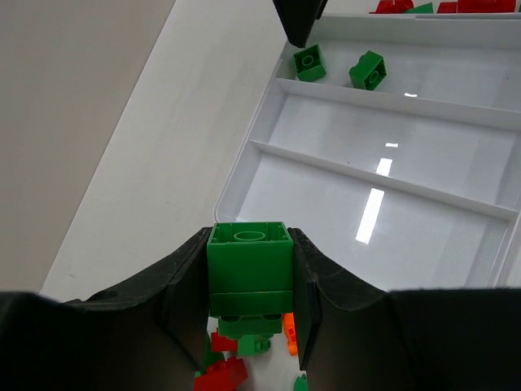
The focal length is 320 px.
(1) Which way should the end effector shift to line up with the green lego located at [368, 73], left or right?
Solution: Right
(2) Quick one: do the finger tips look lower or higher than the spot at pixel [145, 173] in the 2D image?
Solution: Lower
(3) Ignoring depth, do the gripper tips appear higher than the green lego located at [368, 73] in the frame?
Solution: No
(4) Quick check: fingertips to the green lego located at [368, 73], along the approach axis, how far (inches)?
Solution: 8.9in
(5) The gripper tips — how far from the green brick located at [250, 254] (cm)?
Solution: 3.2cm
